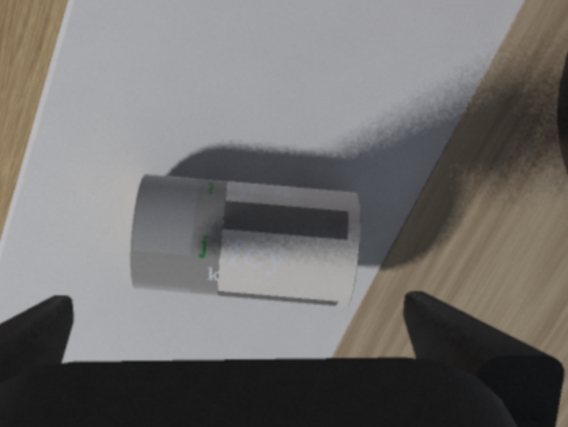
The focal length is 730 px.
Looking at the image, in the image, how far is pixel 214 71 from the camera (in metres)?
0.209

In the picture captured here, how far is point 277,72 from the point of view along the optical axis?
20.9cm

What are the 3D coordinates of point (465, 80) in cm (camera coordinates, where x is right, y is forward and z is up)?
(5.2, 21.1, 3.8)

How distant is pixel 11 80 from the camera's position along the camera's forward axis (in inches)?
32.07

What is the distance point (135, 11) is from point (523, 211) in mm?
129

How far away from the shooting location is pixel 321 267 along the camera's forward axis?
0.636 feet

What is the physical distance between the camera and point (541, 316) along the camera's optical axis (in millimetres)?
235

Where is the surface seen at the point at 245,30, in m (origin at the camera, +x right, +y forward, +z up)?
(-0.011, 0.205, 0.052)

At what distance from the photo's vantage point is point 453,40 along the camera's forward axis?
0.207m

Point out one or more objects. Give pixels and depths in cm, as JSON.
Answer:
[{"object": "battery", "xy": [245, 240], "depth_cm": 19.2}]

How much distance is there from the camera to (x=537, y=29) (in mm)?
206

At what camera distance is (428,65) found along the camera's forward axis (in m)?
0.210
